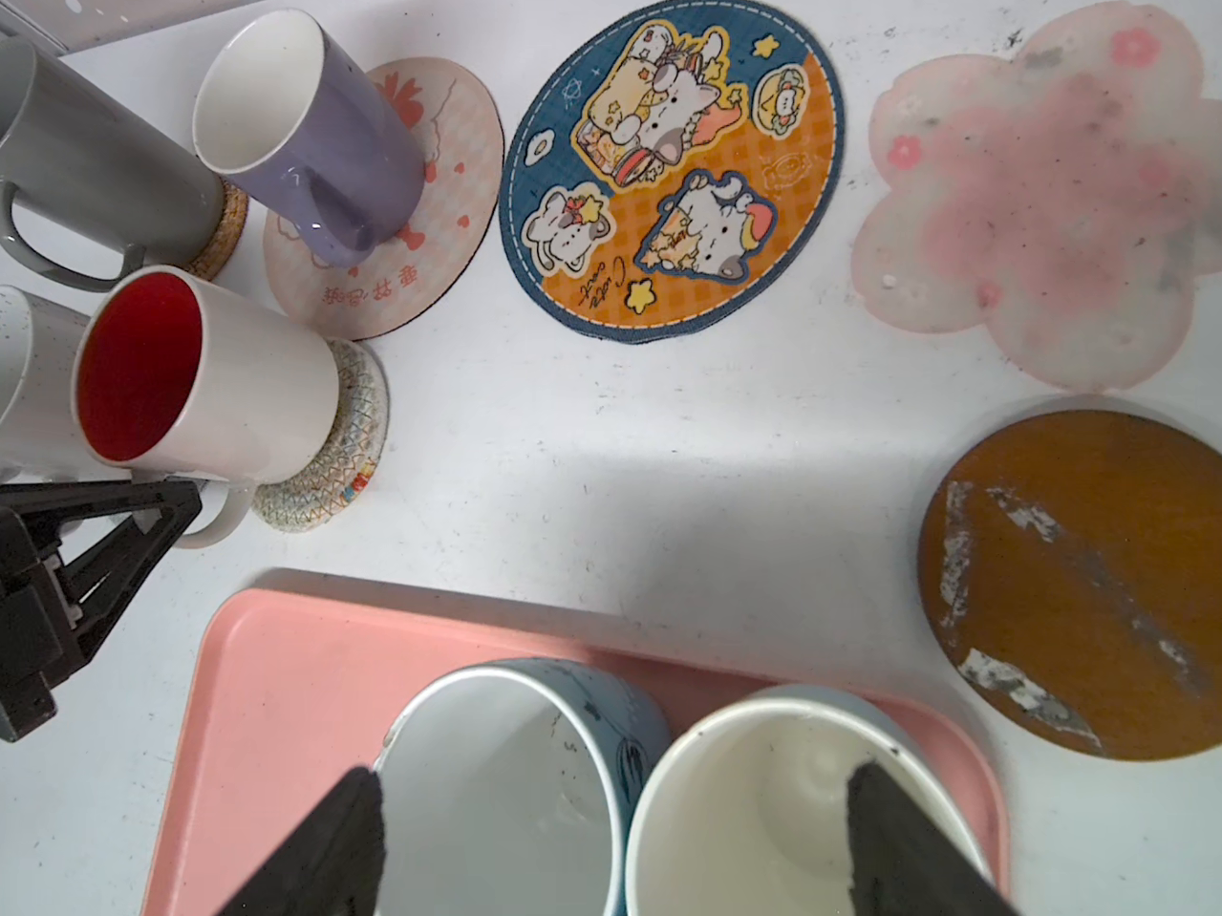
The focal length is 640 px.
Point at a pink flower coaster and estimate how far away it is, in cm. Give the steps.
Pixel: (1085, 185)
Endpoints: (926, 62), (1186, 330)
Size in pixels = √((1186 − 926)² + (330 − 62)²) = 373 px
True size ≈ 14.9 cm
Depth = focal length × true size ÷ size in pixels = 640 × 14.9 ÷ 373 = 25.6 cm
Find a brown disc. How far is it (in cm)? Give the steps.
Pixel: (1110, 571)
Endpoints: (1021, 723), (1206, 446)
Size in pixels = √((1206 − 1021)² + (723 − 446)²) = 333 px
True size ≈ 10.7 cm
Depth = focal length × true size ÷ size in pixels = 640 × 10.7 ÷ 333 = 20.6 cm
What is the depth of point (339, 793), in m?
0.086
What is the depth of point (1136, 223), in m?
0.247
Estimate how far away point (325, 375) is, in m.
0.328
